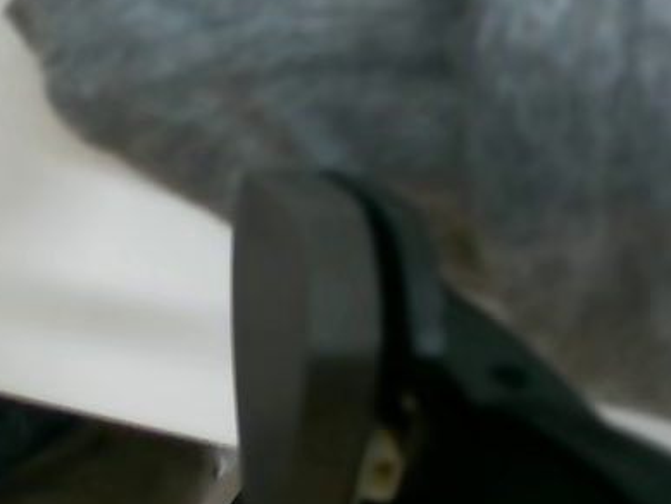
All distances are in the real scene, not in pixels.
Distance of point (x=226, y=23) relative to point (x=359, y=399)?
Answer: About 72 millimeters, straight-line.
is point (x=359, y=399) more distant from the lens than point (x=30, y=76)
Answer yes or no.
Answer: no
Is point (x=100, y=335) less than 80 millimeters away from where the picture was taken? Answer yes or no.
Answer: no
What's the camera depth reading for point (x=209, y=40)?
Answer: Somewhere near 138 millimeters.
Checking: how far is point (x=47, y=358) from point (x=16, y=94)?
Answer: Straight line: 60 millimeters.
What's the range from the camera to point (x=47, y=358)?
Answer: I'd say 201 millimeters.
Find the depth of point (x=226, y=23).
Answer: About 139 millimeters.
